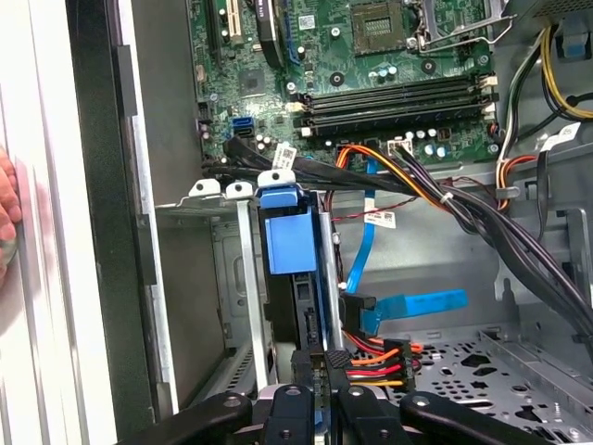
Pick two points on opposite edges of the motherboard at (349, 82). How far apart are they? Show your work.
Actual span ≈ 24.0 cm
Edges: (196, 82), (495, 82)
Apparent span = 495 - 196 = 299 px
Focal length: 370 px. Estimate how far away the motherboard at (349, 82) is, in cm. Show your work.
Distance = focal length × actual span / apparent span = 370 × 24.0 / 299 = 29.7 cm
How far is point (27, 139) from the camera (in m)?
0.349
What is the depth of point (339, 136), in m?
0.299
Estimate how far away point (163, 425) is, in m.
0.092
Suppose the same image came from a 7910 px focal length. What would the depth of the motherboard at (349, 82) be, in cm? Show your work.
Distance = focal length × actual span / apparent span = 7910 × 24.0 / 299 = 634.9 cm
